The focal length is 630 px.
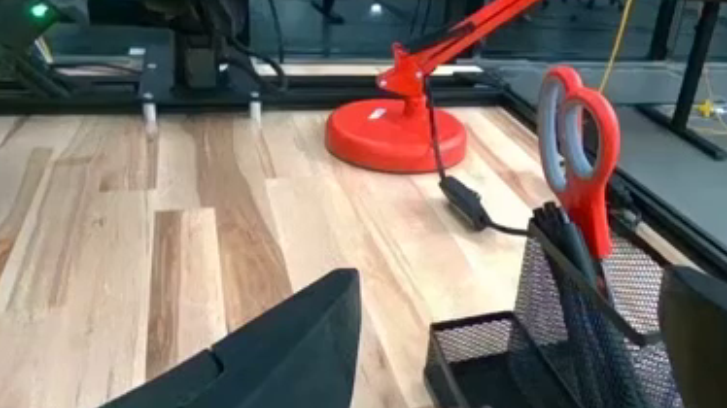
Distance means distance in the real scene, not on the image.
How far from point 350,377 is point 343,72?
2.556 feet

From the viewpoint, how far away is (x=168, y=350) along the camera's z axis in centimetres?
38.6

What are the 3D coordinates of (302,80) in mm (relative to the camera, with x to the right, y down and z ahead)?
(-71, -151, 783)

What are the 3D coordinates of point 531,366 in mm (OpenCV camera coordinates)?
(97, 93, 352)

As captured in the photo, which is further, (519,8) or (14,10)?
(519,8)

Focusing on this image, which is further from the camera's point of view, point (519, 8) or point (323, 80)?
point (323, 80)

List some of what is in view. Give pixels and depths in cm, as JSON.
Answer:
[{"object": "red-handled scissors", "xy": [578, 156], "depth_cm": 33.2}]

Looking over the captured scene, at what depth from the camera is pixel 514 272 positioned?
0.470 metres

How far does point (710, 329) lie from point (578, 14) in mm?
4232

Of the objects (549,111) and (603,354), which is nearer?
(603,354)

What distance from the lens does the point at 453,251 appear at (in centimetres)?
49.2

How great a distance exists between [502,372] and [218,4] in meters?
0.502

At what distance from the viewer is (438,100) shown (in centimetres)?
78.4

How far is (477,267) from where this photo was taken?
0.474 metres

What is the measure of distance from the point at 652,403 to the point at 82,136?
56.0 cm

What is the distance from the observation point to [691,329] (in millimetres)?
88

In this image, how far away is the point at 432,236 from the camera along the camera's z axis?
0.512 metres

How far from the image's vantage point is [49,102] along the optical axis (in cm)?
68.1
